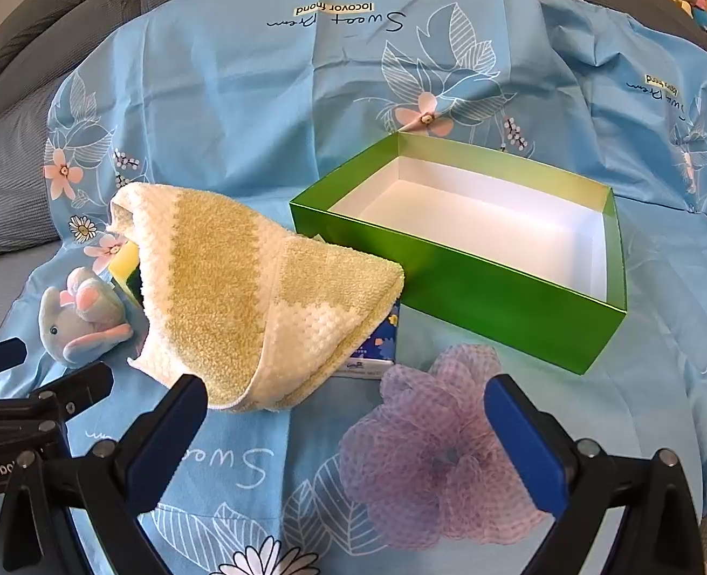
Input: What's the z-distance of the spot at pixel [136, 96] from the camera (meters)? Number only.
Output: 0.349
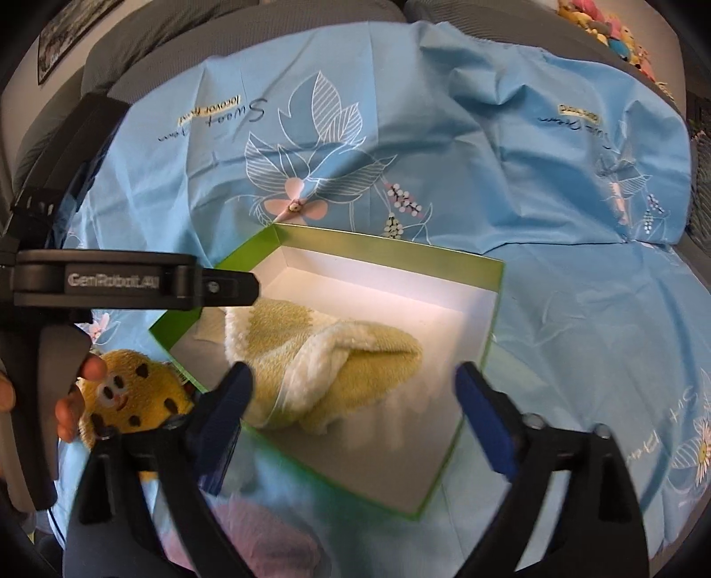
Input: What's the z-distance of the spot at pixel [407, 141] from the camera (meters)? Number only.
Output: 0.273
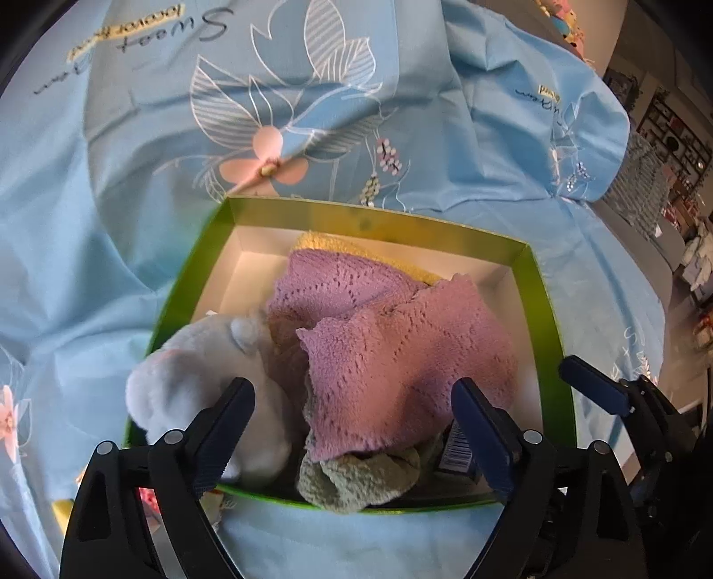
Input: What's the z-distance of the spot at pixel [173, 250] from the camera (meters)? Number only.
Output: 0.191
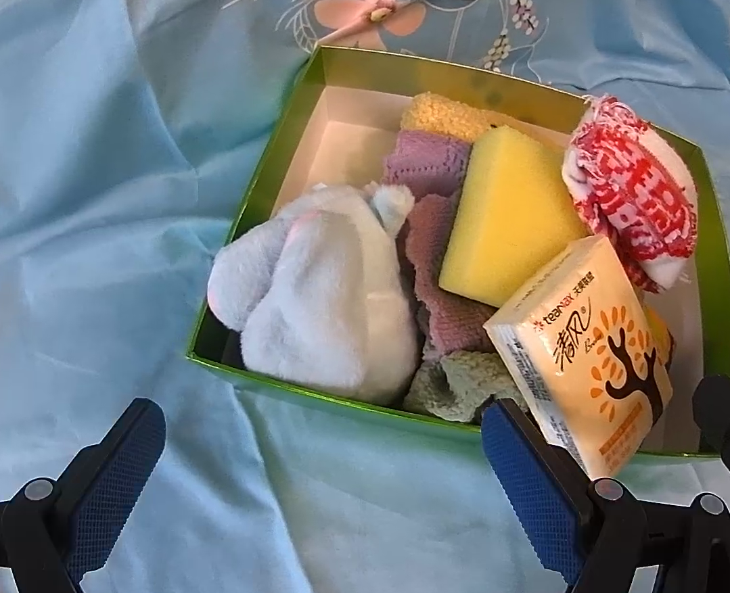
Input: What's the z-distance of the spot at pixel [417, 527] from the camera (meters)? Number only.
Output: 0.194
